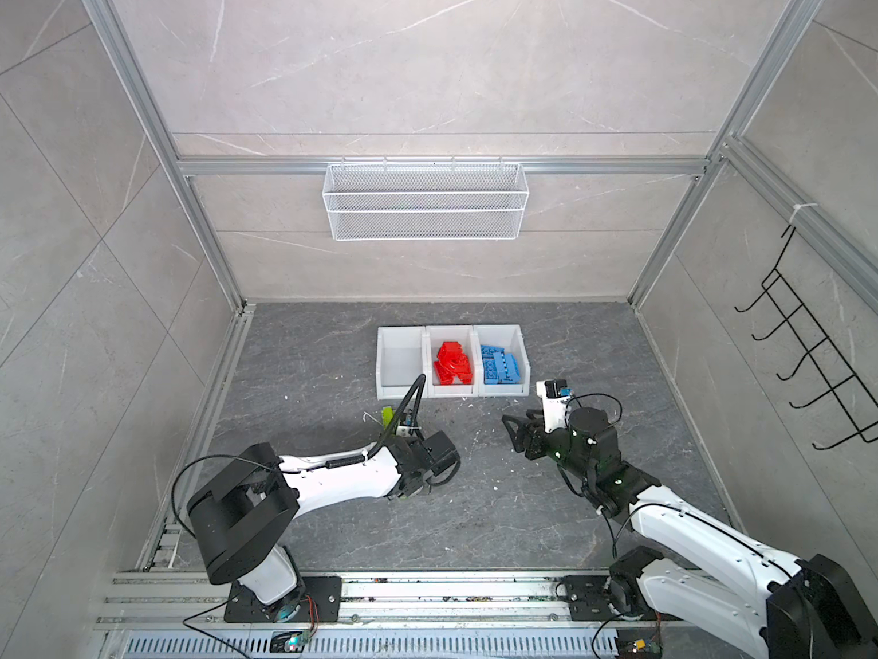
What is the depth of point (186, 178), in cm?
94.2
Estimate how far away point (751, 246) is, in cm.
86.5
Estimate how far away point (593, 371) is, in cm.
108.3
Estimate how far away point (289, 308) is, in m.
1.224
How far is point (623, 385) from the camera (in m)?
1.051
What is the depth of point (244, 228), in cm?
108.7
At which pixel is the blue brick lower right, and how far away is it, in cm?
(501, 367), 101.3 cm
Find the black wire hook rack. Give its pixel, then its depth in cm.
(775, 285), 79.1 cm
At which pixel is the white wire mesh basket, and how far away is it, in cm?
(482, 206), 90.3 cm
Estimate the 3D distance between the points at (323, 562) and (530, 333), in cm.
75.3
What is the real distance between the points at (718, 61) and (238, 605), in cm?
134.7
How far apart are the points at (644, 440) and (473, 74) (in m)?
0.867
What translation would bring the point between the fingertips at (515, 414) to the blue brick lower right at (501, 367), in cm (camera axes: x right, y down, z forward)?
0.6, -8.2, 17.1
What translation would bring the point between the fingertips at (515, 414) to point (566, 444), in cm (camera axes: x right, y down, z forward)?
5.7, 2.7, -12.9
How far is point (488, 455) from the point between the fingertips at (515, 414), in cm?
14.5
